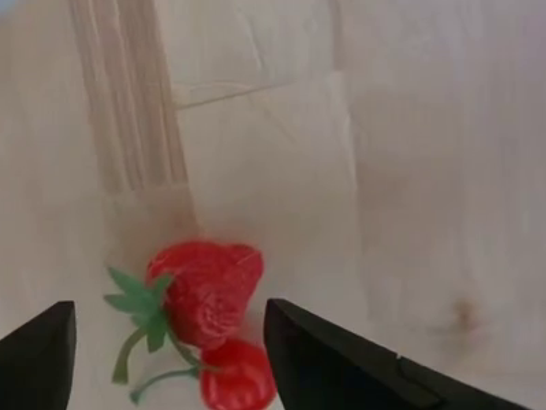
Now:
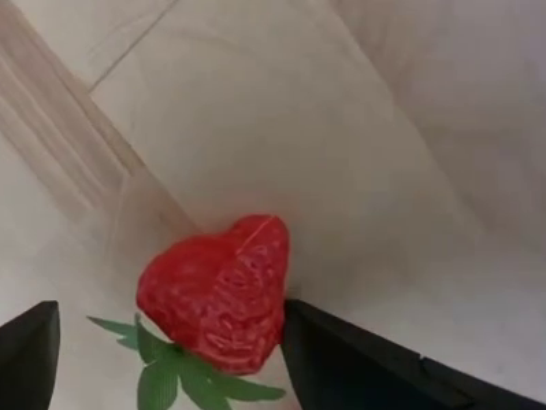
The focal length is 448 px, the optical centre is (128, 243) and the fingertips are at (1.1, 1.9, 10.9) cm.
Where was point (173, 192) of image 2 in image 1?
[196, 206]
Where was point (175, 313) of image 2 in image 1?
[185, 286]
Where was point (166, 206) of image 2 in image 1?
[185, 214]
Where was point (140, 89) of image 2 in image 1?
[213, 128]
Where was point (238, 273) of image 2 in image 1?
[235, 277]
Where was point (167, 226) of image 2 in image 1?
[179, 228]
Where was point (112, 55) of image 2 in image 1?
[207, 95]
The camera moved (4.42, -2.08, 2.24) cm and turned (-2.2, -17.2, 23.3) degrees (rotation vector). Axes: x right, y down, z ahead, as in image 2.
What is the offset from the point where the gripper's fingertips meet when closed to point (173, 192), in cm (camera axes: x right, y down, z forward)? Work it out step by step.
Match in image 1: (196, 206)
Lens distortion: small
Corrected for the turn = (196, 206) rotated by (2.2, 17.2, -23.3) degrees = (315, 130)
Disparity in x = 315 − 173 = 142 px
Pixels from centre = 315 − 128 = 187 px
Depth = (focal length × move right − pixels from centre × move ahead) ÷ disparity = (448 × 4.42 − 187 × 2.24) ÷ 142 = (1980.16 − 418.88) ÷ 142 = 1561.28 ÷ 142 = 11.0 cm
Right of the camera = (x − centre x) × depth ÷ focal length = (173 − 128) × 11.0 ÷ 448 = 1.1 cm
Down from the camera = (y − centre y) × depth ÷ focal length = (192 − 243) × 11.0 ÷ 448 = -1.3 cm
Offset = (right, down, depth) − fingertips = (1.1, -1.3, 11.0) − (1.1, 1.9, 10.9) = (0.0, -3.2, 0.1) cm
Would the fingertips close on that exact spot? no
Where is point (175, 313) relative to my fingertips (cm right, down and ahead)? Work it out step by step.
Match in image 1: (185, 286)
Lens distortion: small
Corrected for the turn = (185, 286) rotated by (2.2, 17.2, -23.3) degrees = (338, 215)
Disparity in x = 338 − 175 = 163 px
Pixels from centre = 338 − 128 = 210 px
Depth = (focal length × move right − pixels from centre × move ahead) ÷ disparity = (448 × 4.42 − 210 × 2.24) ÷ 163 = (1980.16 − 470.4) ÷ 163 = 1509.76 ÷ 163 = 9.3 cm
Right of the camera = (x − centre x) × depth ÷ focal length = (175 − 128) × 9.3 ÷ 448 = 1.0 cm
Down from the camera = (y − centre y) × depth ÷ focal length = (313 − 243) × 9.3 ÷ 448 = 1.5 cm
Offset = (right, down, depth) − fingertips = (1.0, 1.5, 9.3) − (1.1, 1.9, 10.9) = (-0.1, -0.4, -1.6) cm
Would the fingertips close on that exact spot? yes
